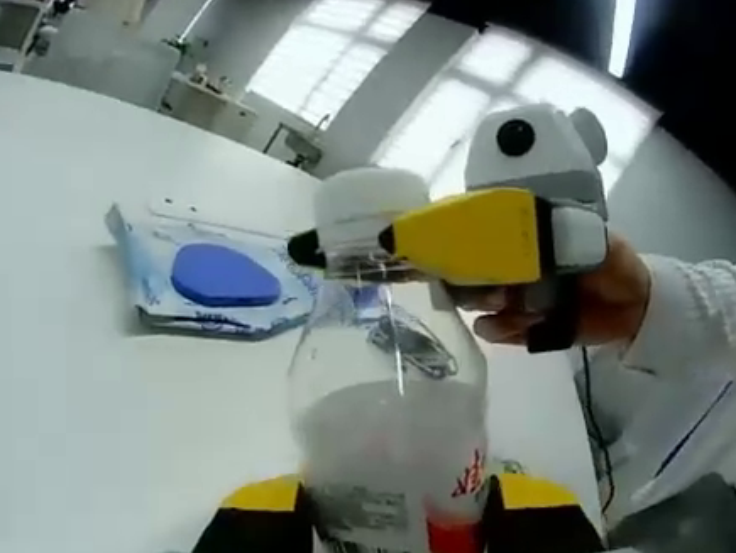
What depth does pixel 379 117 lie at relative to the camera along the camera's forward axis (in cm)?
298.0

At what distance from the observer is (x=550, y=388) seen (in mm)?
714

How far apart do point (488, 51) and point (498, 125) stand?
10.656 feet

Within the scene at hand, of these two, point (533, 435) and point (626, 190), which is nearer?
point (533, 435)

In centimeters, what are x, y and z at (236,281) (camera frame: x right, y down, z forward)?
(-11.0, 0.2, 28.3)

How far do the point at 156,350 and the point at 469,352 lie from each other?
0.179 meters

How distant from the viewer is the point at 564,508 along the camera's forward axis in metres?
0.070

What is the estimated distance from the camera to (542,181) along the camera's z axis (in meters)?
0.165

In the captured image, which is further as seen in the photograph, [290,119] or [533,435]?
[290,119]

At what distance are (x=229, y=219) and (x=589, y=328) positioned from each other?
0.407 m

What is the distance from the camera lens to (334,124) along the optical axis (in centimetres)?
320.9

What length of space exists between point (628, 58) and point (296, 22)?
12.652ft

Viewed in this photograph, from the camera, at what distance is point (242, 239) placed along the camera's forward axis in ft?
1.317

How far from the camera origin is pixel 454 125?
2.696 metres

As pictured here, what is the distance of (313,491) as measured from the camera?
0.088m

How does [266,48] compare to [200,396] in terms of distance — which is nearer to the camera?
[200,396]

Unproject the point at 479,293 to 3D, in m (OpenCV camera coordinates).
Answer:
(0.056, 0.008, 0.173)
